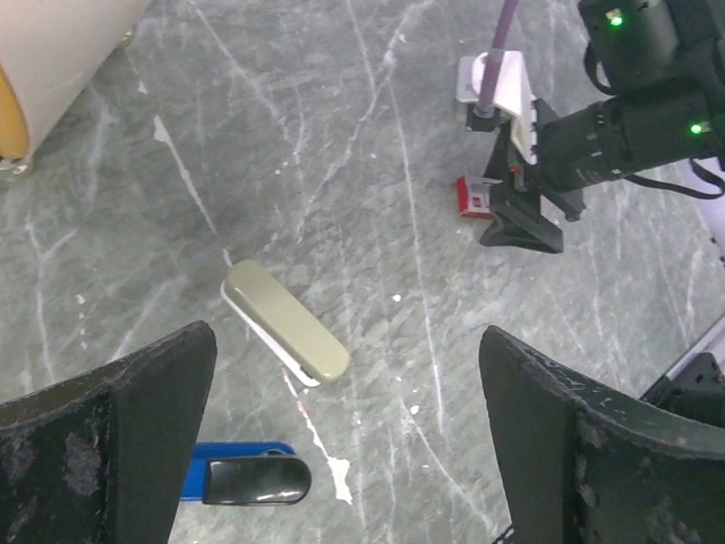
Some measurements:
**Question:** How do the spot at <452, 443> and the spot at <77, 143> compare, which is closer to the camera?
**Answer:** spot at <77, 143>

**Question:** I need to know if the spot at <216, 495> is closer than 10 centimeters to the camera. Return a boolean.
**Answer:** False

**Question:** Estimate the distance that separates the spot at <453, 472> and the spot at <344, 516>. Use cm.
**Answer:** 10

